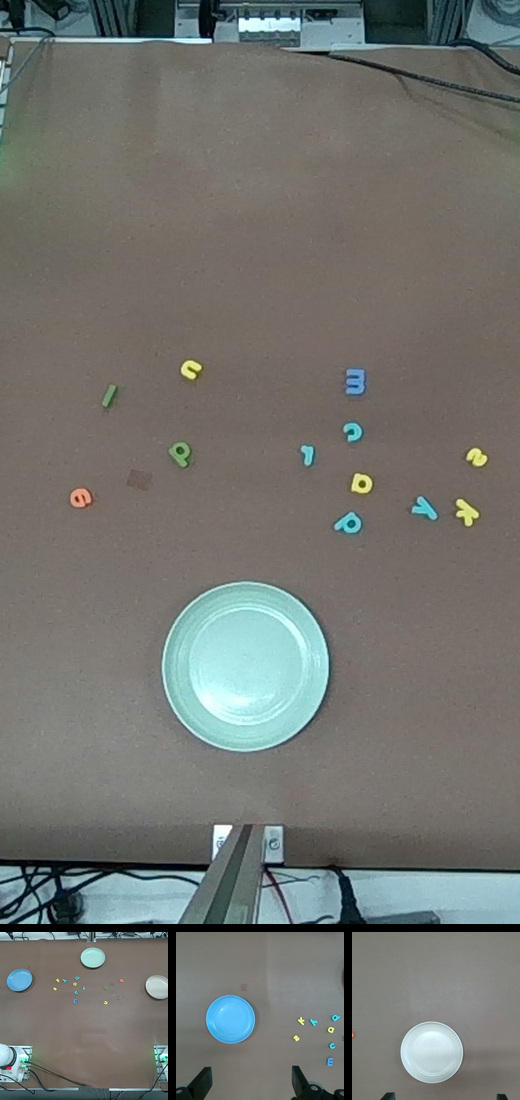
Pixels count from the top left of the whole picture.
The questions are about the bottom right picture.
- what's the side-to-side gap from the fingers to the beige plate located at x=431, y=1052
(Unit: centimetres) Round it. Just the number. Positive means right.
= -8
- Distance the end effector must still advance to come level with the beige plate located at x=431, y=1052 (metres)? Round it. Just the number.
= 0.40
